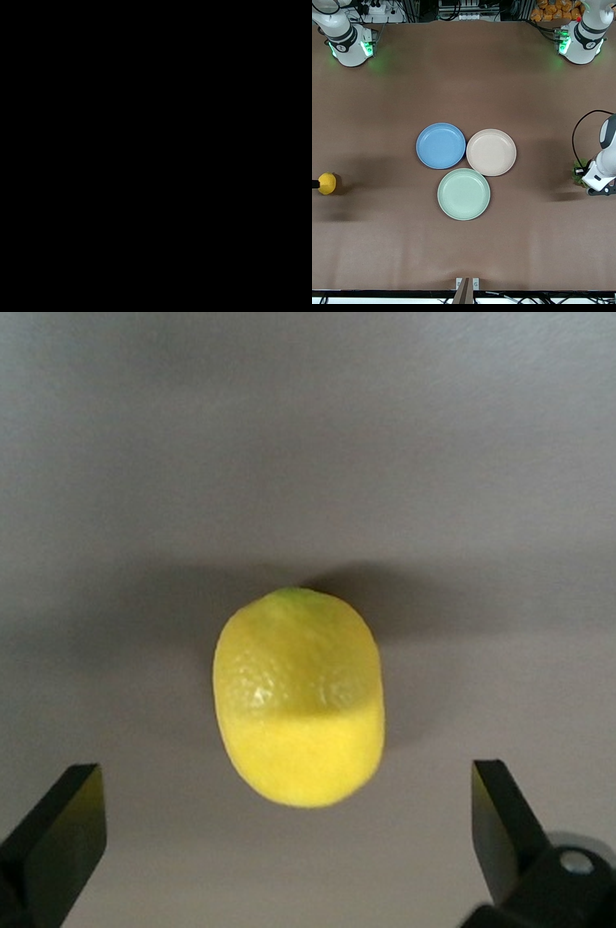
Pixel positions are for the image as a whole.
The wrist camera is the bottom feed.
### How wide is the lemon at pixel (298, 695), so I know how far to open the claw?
Around 6.0 centimeters across.

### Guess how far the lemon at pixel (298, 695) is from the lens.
Maybe 20.8 centimeters.

